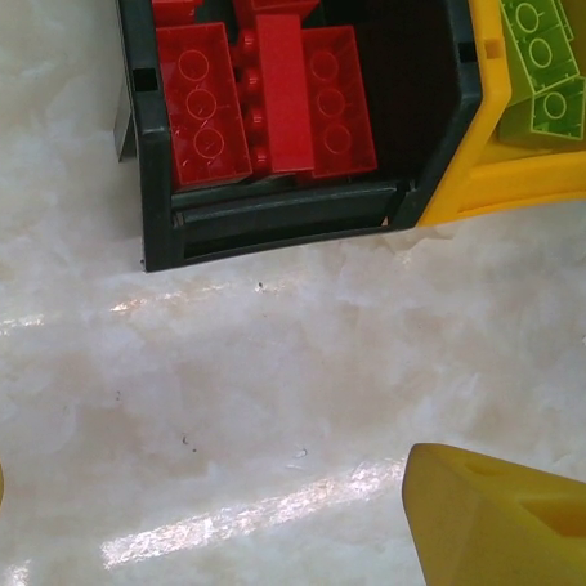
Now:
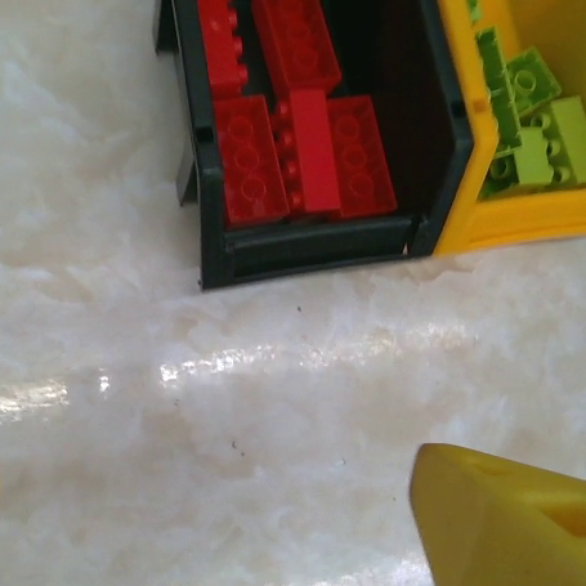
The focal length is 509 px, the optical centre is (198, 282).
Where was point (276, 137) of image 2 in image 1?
[237, 75]
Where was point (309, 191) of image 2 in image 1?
[277, 148]
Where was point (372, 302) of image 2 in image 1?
[343, 274]
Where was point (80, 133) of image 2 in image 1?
out of view
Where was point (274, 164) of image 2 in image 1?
[235, 111]
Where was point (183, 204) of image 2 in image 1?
[122, 159]
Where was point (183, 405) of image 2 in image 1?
[126, 398]
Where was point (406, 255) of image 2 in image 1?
[386, 227]
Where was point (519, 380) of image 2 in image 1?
[492, 356]
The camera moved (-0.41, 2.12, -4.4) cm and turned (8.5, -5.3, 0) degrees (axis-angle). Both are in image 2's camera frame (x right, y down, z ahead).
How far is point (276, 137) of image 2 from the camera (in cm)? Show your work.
Same point in image 1: (237, 75)
Lens distortion: small
Corrected for the turn = (237, 75) rotated by (-8.5, 5.3, 0) degrees = (282, 157)
Parallax in y = 157 - 137 = 20 px
Pixels from centre = 157 - 282 = -125 px
Depth = (focal length · move down - pixels from centre · move ahead) / parallax = (509 · 2.12 - (-125) · (-4.4)) / 20 = (1079.08 - 550) / 20 = 529.08 / 20 = 26.5 cm
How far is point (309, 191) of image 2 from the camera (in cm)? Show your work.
Same point in image 1: (277, 148)
Lens distortion: small
Corrected for the turn = (277, 148) rotated by (-8.5, 5.3, 0) degrees = (323, 225)
Parallax in y = 225 - 191 = 34 px
Pixels from centre = 225 - 282 = -57 px
Depth = (focal length · move down - pixels from centre · move ahead) / parallax = (509 · 2.12 - (-57) · (-4.4)) / 34 = (1079.08 - 250.8) / 34 = 828.28 / 34 = 24.4 cm
